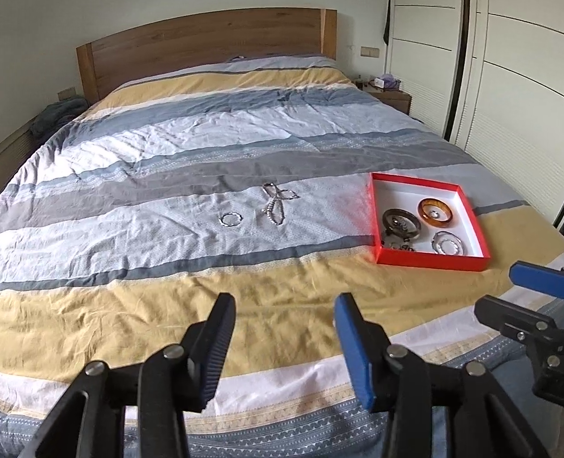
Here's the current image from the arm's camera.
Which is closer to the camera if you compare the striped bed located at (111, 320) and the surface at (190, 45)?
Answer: The striped bed located at (111, 320).
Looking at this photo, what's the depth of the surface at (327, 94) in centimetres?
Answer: 122.4 cm.
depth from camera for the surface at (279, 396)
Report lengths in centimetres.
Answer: 25.1 cm.
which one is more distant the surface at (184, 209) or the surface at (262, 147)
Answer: The surface at (262, 147).
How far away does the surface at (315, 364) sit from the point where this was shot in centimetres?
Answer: 28.9 cm.
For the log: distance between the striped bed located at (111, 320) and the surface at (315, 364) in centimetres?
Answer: 28.0 cm.
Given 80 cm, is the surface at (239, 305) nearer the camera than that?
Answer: Yes.
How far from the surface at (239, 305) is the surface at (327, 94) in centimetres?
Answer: 119.2 cm.
